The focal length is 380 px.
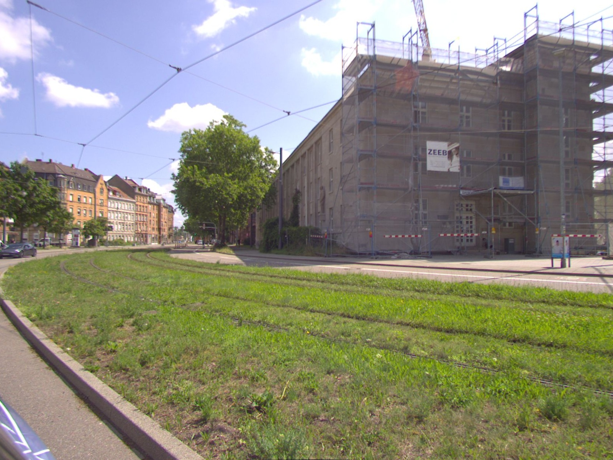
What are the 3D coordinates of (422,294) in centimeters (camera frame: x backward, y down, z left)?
(-952, 158, -290)

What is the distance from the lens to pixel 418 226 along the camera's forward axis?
79.6 ft

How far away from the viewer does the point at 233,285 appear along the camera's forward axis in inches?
451

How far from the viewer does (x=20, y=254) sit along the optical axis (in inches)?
1422

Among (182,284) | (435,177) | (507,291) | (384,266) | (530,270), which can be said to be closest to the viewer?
(507,291)

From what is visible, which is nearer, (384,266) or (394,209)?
(384,266)

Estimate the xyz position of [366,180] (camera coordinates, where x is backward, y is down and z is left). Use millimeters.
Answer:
(-26461, -3310, -4154)

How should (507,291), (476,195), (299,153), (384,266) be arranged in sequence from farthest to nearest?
(299,153)
(476,195)
(384,266)
(507,291)

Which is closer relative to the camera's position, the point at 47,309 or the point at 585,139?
the point at 47,309

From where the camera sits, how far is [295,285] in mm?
11972

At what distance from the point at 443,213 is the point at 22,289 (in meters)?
23.7

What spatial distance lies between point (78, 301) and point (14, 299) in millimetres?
1706

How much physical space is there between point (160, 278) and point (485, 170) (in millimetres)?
23360

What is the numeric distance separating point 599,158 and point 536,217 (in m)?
8.24

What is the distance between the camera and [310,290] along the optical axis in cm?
1007

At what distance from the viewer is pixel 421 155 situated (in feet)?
80.7

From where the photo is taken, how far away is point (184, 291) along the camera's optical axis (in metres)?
11.0

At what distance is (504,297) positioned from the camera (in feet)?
29.4

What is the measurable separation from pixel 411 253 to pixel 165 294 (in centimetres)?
1748

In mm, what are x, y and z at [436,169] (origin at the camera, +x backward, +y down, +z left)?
(-24815, -3843, -8528)

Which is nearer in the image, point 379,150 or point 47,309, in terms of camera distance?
point 47,309

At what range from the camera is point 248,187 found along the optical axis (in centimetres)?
4717

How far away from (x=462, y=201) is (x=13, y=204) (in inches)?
1966
